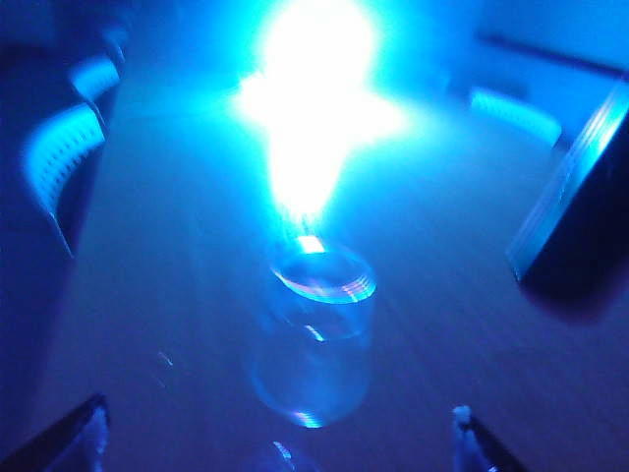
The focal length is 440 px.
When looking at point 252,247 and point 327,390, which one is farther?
point 252,247

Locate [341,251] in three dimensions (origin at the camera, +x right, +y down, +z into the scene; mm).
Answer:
(29, 22, 696)

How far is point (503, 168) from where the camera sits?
113.1 centimetres

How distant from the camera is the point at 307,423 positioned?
42.1 cm

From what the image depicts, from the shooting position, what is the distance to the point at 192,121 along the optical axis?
45.61 inches

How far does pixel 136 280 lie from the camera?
0.574 metres

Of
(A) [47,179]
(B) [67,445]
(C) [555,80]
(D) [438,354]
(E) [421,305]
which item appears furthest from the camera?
(C) [555,80]

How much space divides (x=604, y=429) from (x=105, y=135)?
3.398ft

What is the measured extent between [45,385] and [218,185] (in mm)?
495

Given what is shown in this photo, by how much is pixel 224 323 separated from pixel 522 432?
1.101 feet

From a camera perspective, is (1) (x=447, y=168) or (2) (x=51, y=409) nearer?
(2) (x=51, y=409)

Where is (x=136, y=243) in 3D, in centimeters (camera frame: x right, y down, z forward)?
(-27.0, 0.9, 64.7)

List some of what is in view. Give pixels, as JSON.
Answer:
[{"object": "glass", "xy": [316, 334]}]

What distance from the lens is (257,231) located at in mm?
716

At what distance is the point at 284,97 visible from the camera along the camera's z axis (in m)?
1.500

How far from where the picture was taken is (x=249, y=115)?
1264 mm

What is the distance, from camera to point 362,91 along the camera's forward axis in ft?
5.611

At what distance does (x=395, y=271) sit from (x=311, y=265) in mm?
127
